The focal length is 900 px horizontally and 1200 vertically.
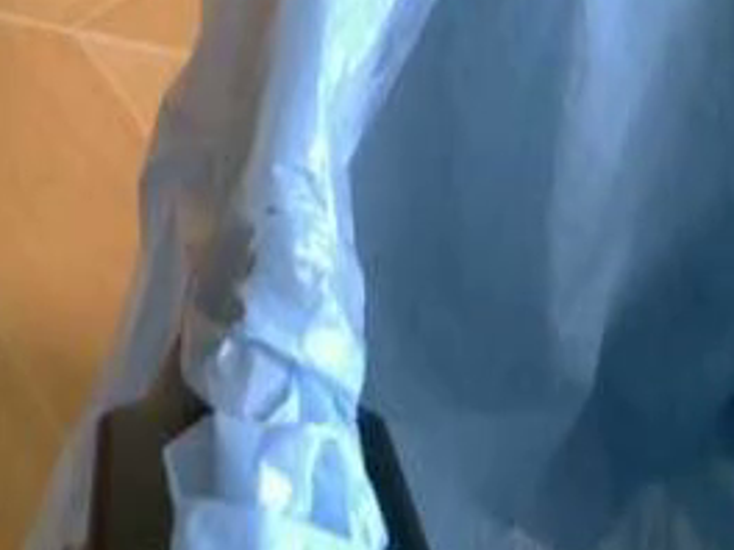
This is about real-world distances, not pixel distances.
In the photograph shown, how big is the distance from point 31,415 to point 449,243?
0.299 m

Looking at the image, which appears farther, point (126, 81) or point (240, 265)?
point (126, 81)

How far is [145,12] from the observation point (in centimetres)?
60.2

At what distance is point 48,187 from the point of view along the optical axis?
0.517m

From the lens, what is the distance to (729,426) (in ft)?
0.854

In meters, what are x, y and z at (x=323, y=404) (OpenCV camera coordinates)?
(-0.005, 0.010, 0.098)

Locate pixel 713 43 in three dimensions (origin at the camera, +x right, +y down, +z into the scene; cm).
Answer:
(7.2, -3.7, 22.0)

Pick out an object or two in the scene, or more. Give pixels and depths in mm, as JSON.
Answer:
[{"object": "trash bin", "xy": [715, 129], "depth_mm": 230}]

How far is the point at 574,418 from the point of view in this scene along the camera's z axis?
0.259 m

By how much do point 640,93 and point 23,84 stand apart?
429 millimetres

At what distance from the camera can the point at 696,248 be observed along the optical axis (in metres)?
0.244

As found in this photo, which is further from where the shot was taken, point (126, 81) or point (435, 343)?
point (126, 81)

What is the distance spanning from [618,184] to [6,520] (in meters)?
0.325

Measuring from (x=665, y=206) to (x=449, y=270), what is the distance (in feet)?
0.167

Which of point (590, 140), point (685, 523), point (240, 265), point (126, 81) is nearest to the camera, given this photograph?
point (240, 265)

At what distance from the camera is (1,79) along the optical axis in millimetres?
541

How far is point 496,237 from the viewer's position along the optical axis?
0.233 m

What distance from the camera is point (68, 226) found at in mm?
510
